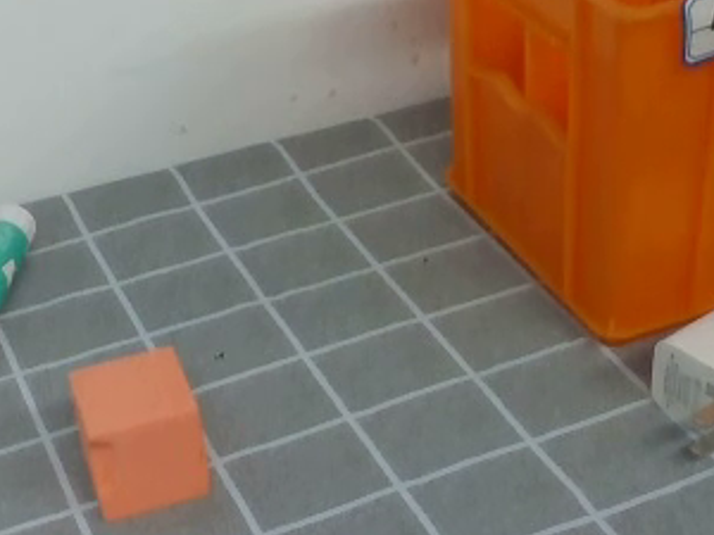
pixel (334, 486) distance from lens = 49.4 centimeters
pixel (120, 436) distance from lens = 46.8 centimeters
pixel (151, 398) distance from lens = 47.9 centimeters
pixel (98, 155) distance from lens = 66.1 centimeters
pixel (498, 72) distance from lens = 58.7 centimeters
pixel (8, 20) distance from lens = 60.9 centimeters
